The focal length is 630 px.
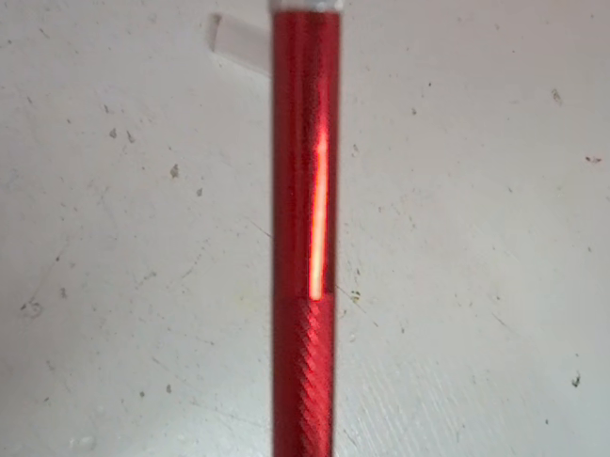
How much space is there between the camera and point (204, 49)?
0.653 ft

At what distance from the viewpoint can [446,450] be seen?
0.23 metres

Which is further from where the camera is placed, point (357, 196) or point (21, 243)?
point (357, 196)

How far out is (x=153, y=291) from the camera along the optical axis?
178mm

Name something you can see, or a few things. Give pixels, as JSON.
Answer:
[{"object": "red knife", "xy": [300, 279]}]

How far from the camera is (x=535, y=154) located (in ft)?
0.92

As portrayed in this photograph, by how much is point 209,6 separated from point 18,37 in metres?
0.06

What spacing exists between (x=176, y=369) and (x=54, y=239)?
0.05 metres

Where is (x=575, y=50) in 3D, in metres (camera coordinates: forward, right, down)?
(0.308, 0.130, -0.080)

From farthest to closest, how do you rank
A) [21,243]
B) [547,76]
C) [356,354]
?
[547,76] → [356,354] → [21,243]

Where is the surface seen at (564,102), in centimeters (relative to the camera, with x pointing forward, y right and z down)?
(29.8, 12.1, -5.5)

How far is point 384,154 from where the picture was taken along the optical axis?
23.3 centimetres

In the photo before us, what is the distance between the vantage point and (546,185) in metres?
0.28

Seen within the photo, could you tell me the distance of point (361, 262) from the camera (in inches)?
8.67

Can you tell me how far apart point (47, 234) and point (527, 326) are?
0.622 ft

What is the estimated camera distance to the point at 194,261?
0.613ft

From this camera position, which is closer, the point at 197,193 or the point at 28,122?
the point at 28,122

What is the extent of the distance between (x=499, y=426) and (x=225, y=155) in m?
0.14
